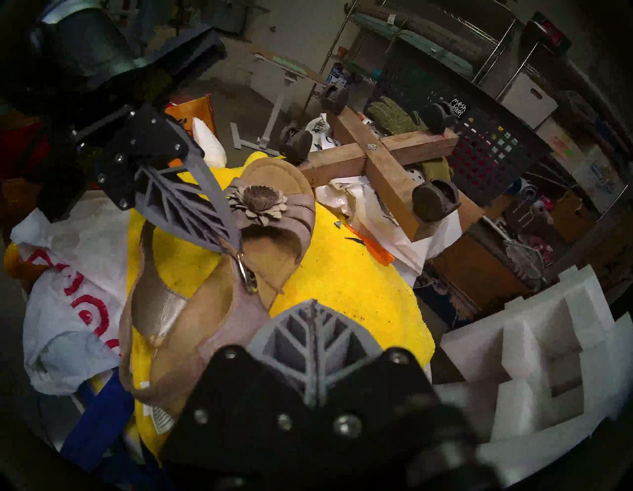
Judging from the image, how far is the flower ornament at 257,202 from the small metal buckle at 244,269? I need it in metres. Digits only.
0.082
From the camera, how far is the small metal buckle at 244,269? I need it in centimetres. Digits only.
14.3
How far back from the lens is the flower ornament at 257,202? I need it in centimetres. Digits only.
20.7
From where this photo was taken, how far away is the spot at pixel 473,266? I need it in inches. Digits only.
61.8
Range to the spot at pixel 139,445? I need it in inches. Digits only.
5.3
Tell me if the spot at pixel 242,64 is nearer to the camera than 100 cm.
No.
